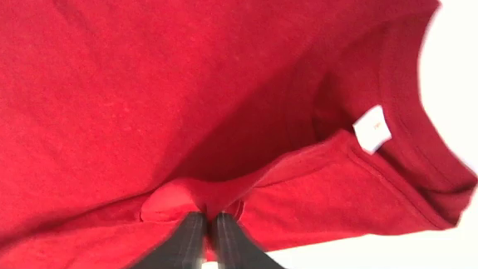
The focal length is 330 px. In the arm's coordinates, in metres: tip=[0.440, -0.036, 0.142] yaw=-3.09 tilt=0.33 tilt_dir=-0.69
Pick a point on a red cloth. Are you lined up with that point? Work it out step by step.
Red cloth: at (154, 82)
Going straight down, the gripper lands at: (248, 94)
Gap right in the picture ≈ -0.078 m
Gap up in the picture ≈ 0.002 m
Picture right, in the arm's axes = (cos(yaw), sin(yaw)) = (cos(-3.09), sin(-3.09)) = (-0.999, -0.052)
Picture up, in the arm's axes = (-sin(yaw), cos(yaw)) = (0.052, -0.999)
Move = gap right · picture right + gap up · picture up = -0.078 · (-0.999, -0.052) + 0.002 · (0.052, -0.999) = (0.078, 0.002) m
Goal = tip + move = (0.440, -0.036) + (0.078, 0.002) = (0.518, -0.034) m
Length of the move = √(0.078² + 0.002²) = 0.078 m
Lined up (within 0.02 m)? 0.078 ≥ 0.02, so no
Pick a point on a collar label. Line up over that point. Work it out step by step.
Collar label: at (372, 128)
Going straight down, the gripper lands at: (248, 94)
Gap right in the picture ≈ 0.094 m
Gap up in the picture ≈ -0.015 m
Picture right, in the arm's axes = (cos(yaw), sin(yaw)) = (cos(-3.09), sin(-3.09)) = (-0.999, -0.052)
Picture up, in the arm's axes = (-sin(yaw), cos(yaw)) = (0.052, -0.999)
Move = gap right · picture right + gap up · picture up = 0.094 · (-0.999, -0.052) + (-0.015) · (0.052, -0.999) = (-0.095, 0.010) m
Goal = tip + move = (0.440, -0.036) + (-0.095, 0.010) = (0.345, -0.026) m
Length of the move = √((-0.095)² + 0.010²) = 0.096 m
Lined up before moving (within 0.02 m)? 0.096 ≥ 0.02, so no
